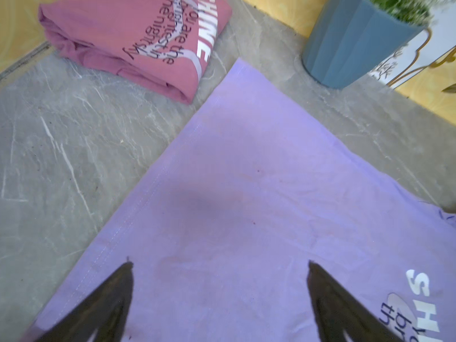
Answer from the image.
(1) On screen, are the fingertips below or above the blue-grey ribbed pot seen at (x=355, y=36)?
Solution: Below.
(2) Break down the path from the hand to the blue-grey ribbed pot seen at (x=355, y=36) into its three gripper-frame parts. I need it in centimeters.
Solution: Right 19.2 cm, up 11.9 cm and forward 25.0 cm.
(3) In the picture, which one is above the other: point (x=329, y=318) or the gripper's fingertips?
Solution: The gripper's fingertips.
